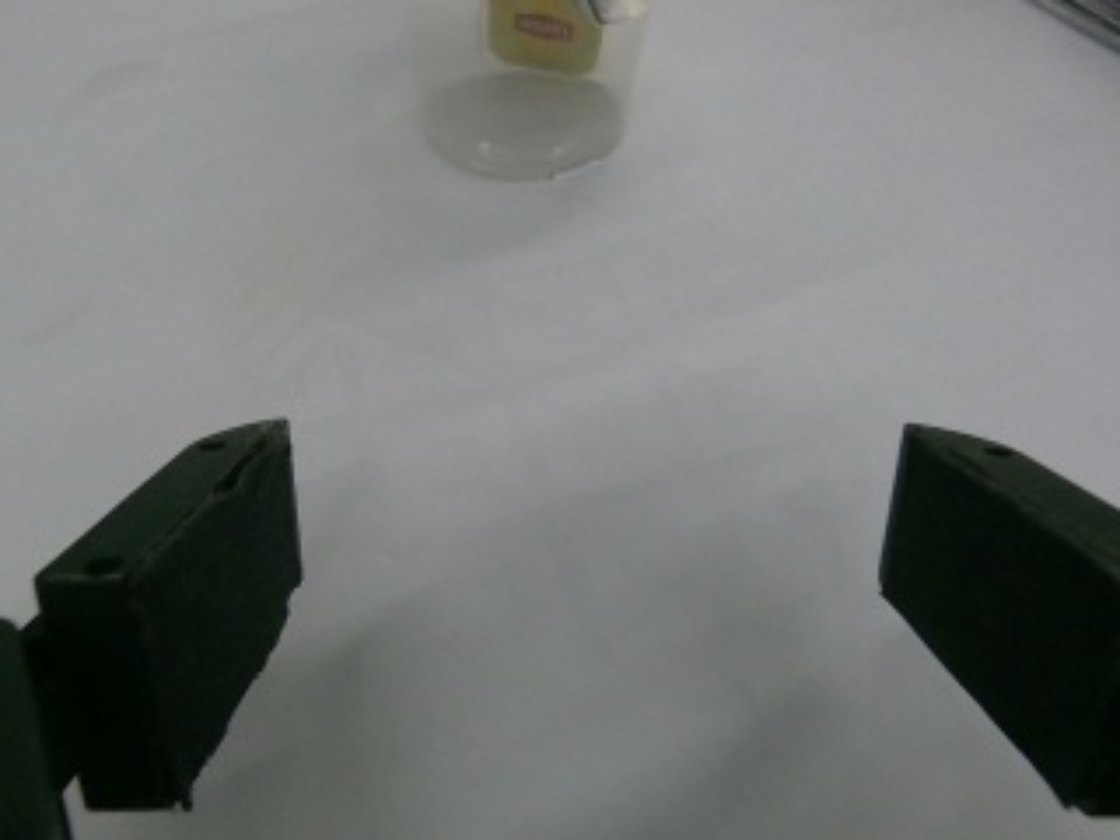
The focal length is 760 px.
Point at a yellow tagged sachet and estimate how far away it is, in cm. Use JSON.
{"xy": [537, 47], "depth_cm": 18.8}
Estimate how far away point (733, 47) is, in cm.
21.0
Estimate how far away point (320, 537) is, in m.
0.13
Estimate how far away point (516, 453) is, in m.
0.14
